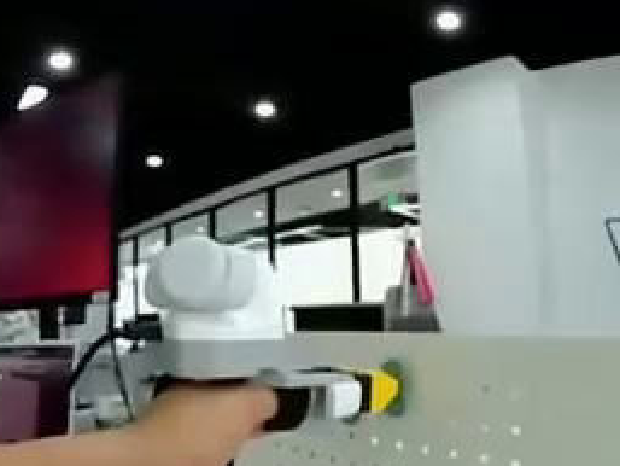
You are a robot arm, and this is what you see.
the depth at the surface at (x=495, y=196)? 2.6 m.
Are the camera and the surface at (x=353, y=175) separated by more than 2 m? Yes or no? Yes.
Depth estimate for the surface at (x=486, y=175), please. 2.7 m.
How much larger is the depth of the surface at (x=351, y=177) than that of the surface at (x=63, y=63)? 1.1 m.
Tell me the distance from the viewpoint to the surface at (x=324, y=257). 4.5 m.
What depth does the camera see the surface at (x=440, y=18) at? 2.5 m.
